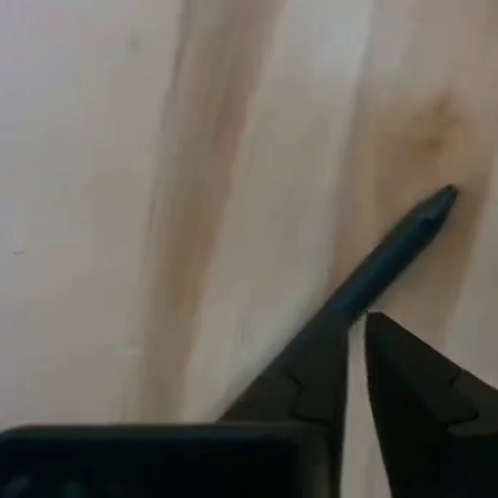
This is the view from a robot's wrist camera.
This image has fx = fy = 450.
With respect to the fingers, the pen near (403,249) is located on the right.
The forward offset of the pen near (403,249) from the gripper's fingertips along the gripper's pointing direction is 0.6 in.
